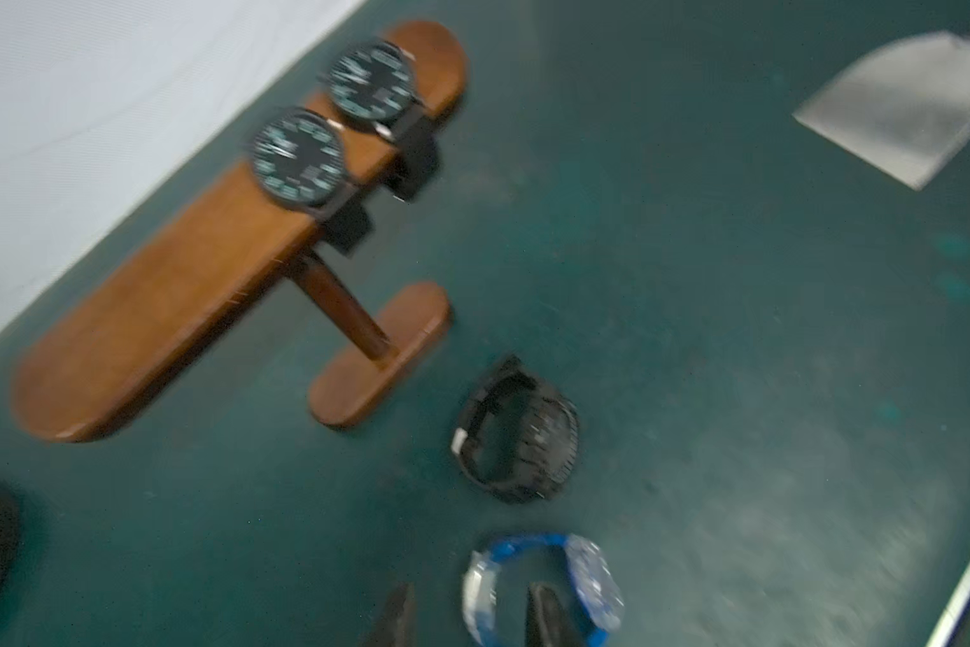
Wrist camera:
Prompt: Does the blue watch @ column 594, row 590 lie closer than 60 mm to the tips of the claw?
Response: No

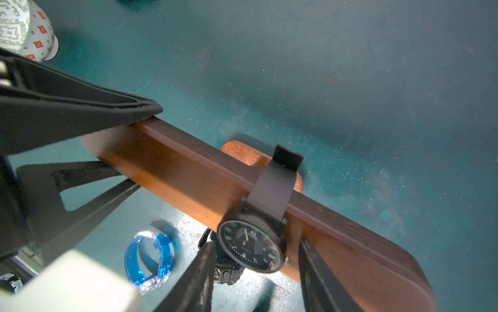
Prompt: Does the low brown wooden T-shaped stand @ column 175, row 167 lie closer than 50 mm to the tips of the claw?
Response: No

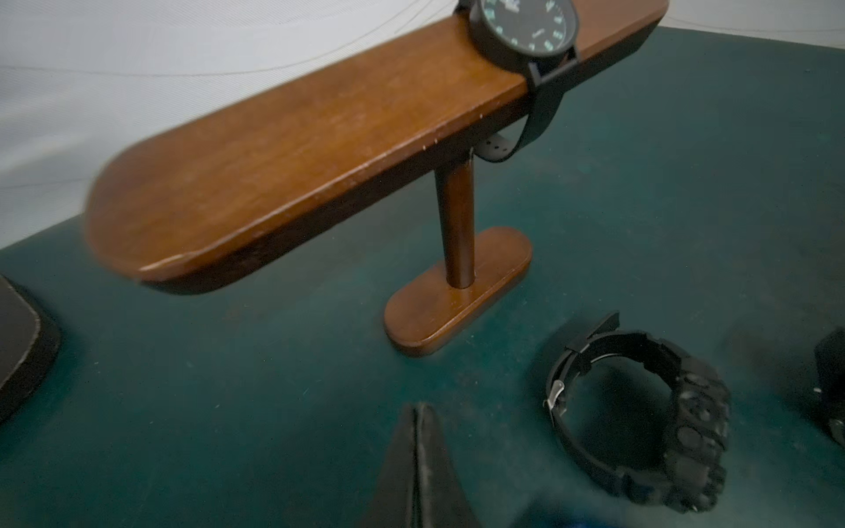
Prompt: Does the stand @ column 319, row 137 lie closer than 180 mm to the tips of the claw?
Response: Yes

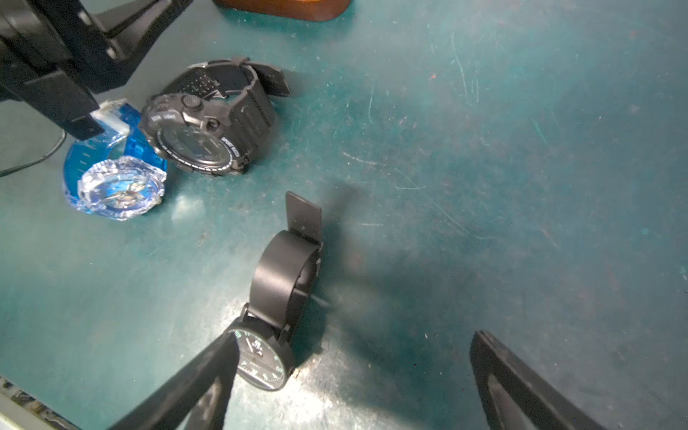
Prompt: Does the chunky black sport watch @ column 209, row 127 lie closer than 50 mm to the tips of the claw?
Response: No

